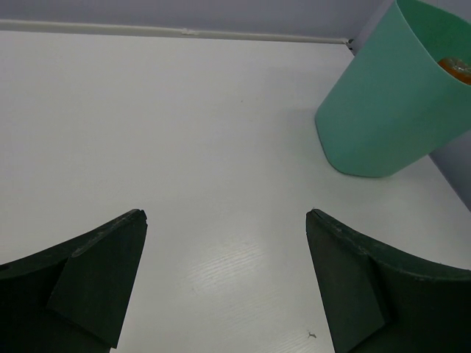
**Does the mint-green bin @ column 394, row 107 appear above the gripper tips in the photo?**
yes

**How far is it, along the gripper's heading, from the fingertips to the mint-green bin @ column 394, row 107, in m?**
0.282m

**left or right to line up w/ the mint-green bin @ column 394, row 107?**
right

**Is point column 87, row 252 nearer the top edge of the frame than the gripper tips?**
no

